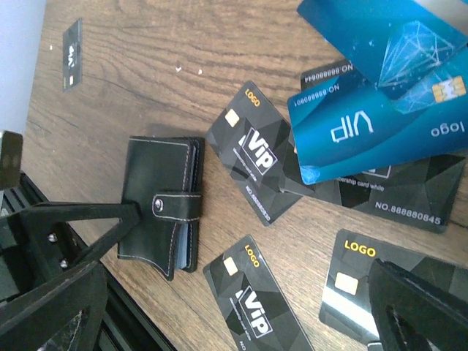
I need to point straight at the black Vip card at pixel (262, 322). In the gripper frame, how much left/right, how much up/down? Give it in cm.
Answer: right 1.7 / down 9.0
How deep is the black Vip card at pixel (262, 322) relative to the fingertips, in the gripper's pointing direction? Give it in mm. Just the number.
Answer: 53
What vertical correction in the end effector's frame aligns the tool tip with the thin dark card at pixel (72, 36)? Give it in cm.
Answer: up 7.9
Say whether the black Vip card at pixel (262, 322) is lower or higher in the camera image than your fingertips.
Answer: lower
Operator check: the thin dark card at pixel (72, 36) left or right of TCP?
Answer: left
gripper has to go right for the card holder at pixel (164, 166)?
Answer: no
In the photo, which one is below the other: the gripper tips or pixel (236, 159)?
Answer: the gripper tips
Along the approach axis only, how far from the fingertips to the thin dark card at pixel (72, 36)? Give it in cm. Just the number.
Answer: 34.2
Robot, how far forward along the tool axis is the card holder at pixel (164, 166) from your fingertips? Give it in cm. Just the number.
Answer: 13.0
